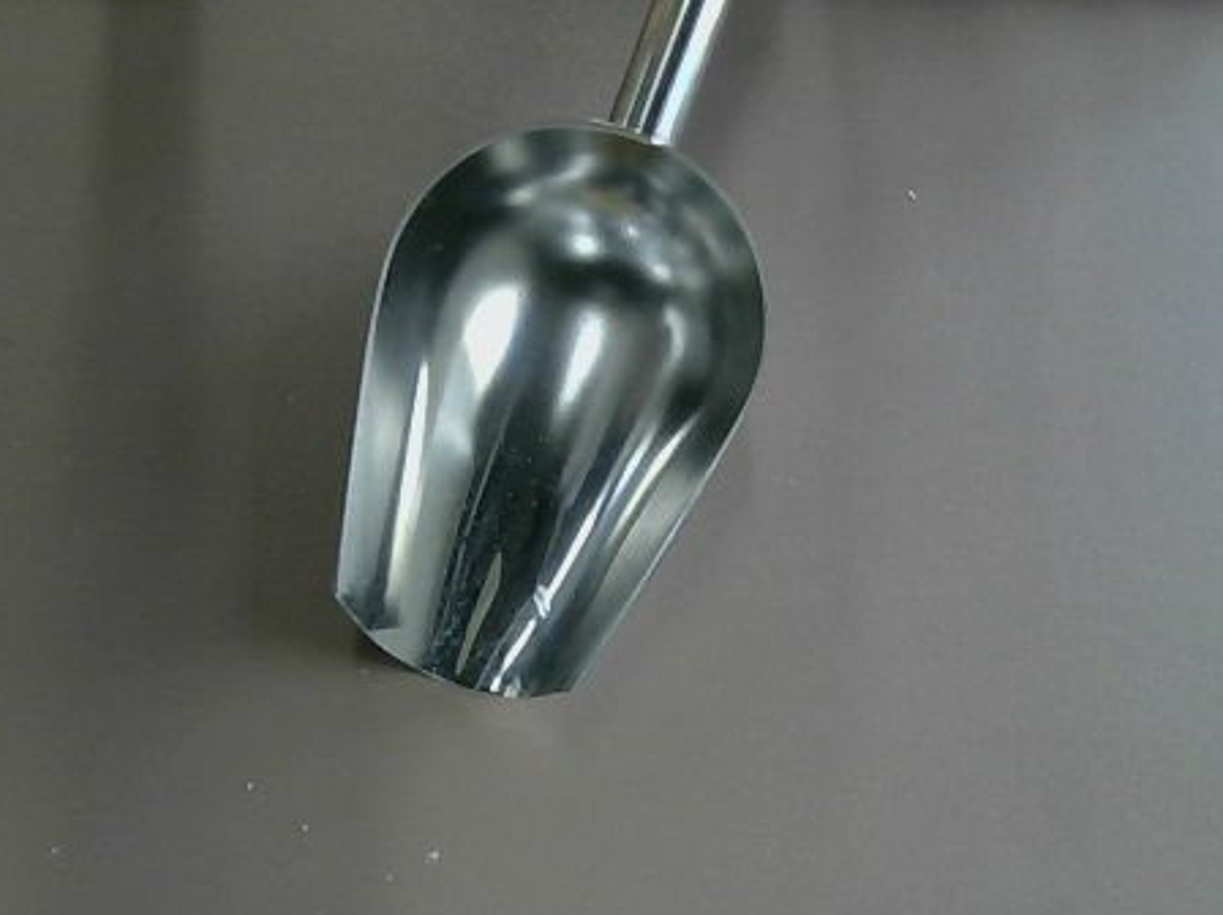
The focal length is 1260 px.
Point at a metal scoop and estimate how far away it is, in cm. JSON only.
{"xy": [567, 333], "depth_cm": 32.3}
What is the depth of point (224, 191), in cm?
35.0
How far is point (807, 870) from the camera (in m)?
0.346
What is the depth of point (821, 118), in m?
0.357
